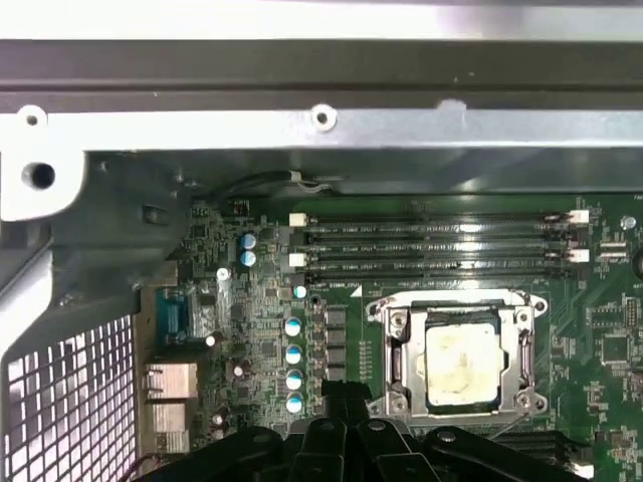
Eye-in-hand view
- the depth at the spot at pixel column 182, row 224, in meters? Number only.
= 0.168
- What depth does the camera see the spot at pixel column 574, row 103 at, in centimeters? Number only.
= 7.1
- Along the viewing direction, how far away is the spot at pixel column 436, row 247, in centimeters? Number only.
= 22.1
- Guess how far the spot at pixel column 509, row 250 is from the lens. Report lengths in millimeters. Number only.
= 222
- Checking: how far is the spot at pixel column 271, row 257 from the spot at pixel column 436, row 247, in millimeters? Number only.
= 92
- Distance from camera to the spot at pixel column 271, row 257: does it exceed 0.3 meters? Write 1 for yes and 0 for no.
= 0
